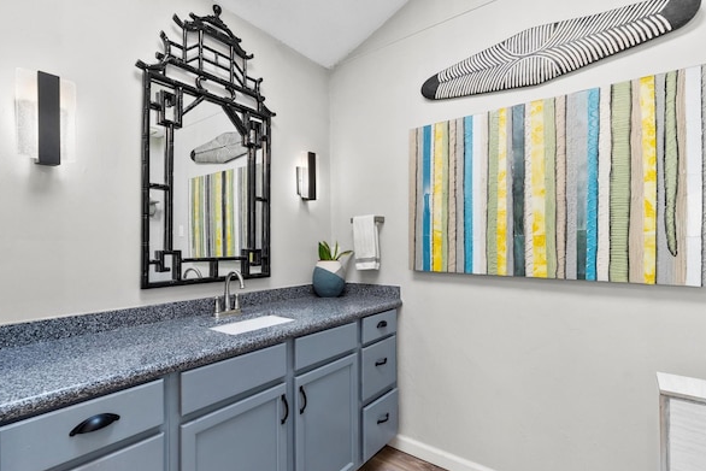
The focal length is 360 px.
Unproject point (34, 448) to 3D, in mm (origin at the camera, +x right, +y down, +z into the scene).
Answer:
(-776, 519, 875)

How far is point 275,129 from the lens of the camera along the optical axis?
2.33 meters

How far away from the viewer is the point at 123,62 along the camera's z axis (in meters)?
1.61

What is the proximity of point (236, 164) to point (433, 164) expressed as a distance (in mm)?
1150

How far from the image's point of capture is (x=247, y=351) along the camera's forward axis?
1.38 metres

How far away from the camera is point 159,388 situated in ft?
3.66

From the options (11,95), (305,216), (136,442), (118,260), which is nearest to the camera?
(136,442)

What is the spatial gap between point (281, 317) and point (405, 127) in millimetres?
1396

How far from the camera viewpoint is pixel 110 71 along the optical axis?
61.7 inches

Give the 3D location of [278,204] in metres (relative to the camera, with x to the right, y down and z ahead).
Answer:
(-0.48, -0.20, 2.34)

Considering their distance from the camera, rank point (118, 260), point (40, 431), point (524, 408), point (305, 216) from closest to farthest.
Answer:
point (40, 431) < point (118, 260) < point (524, 408) < point (305, 216)

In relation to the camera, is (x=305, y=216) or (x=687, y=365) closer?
(x=687, y=365)

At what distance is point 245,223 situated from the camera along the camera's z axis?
83.8 inches

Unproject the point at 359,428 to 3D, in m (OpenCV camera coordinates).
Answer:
(0.04, 1.04, 1.97)

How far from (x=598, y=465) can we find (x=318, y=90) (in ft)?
8.81

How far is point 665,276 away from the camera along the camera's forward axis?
1497 mm

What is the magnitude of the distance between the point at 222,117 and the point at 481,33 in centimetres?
152

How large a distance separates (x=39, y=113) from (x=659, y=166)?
2.39 meters

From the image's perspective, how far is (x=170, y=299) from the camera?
1773mm

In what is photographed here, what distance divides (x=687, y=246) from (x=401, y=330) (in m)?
1.44

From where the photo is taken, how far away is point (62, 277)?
4.64 ft

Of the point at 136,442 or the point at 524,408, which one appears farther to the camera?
the point at 524,408

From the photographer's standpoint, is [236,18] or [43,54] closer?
[43,54]
